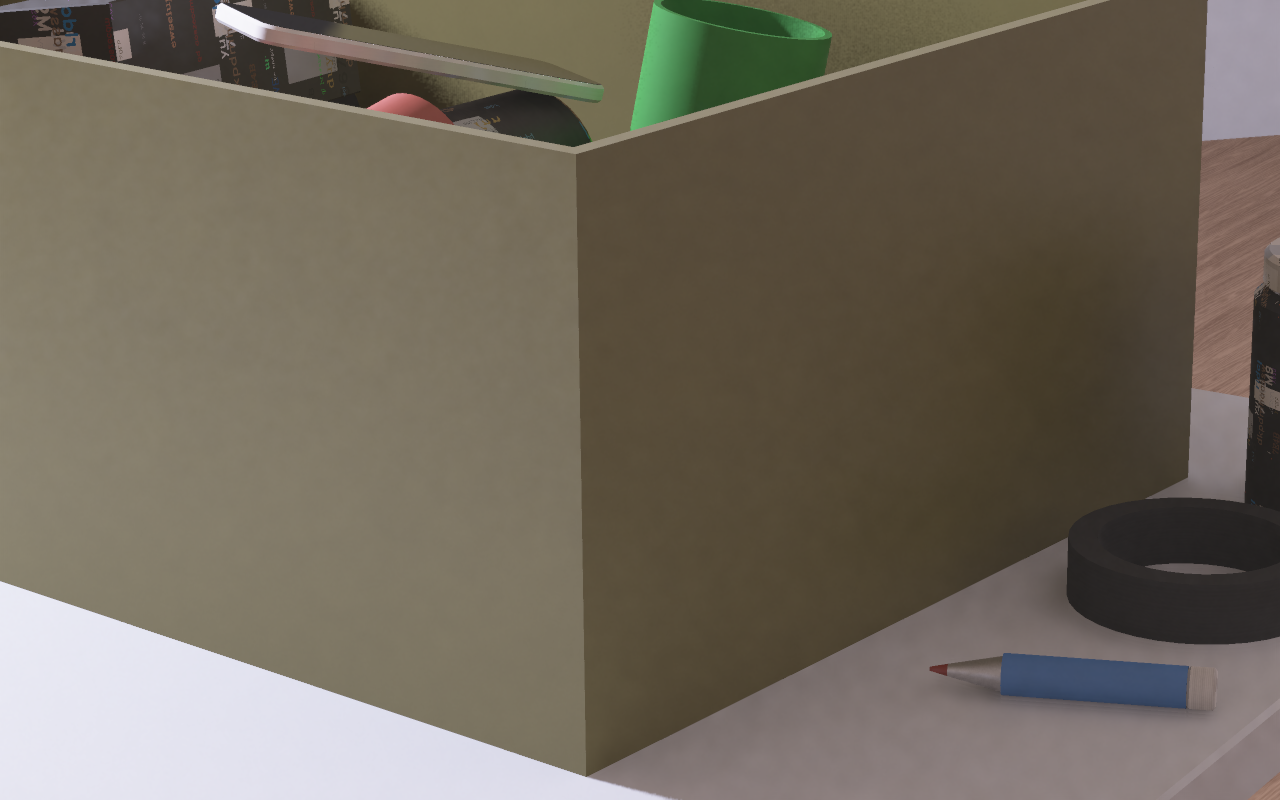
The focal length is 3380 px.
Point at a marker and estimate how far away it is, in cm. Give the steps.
Location: (1090, 680)
Endpoints: (930, 669), (1216, 689)
Span in pixels = √((1216 - 930)² + (689 - 669)²) = 287 px
Physical span ≈ 10.3 cm
Depth = focal length · physical span / span in pixels = 3380 · 10.3 / 287 = 121.3 cm
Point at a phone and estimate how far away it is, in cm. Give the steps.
Location: (407, 52)
Endpoints: (215, 17), (603, 89)
Span in pixels = √((603 - 215)² + (89 - 17)²) = 395 px
Physical span ≈ 16.9 cm
Depth = focal length · physical span / span in pixels = 3380 · 16.9 / 395 = 144.6 cm
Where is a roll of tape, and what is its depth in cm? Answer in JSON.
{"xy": [1174, 595], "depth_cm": 126.8}
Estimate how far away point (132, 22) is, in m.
1.436
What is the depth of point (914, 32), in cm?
148.2
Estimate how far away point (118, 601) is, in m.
1.304
